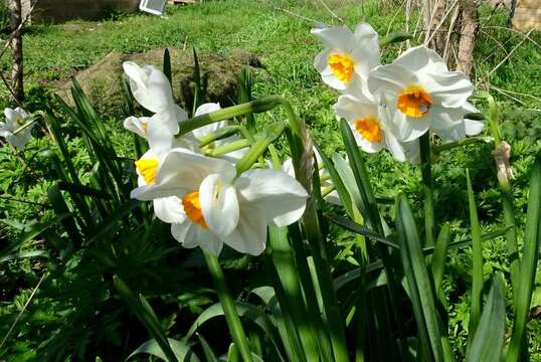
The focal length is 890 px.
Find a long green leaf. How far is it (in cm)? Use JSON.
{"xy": [476, 260], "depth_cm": 38.9}
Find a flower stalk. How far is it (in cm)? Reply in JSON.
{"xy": [427, 188], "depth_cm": 39.5}
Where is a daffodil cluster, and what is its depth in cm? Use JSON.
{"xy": [202, 177], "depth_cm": 31.6}
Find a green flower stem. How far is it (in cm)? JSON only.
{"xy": [505, 197], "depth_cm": 39.3}
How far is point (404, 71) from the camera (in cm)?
35.9
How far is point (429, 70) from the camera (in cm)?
36.4
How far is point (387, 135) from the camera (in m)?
0.376
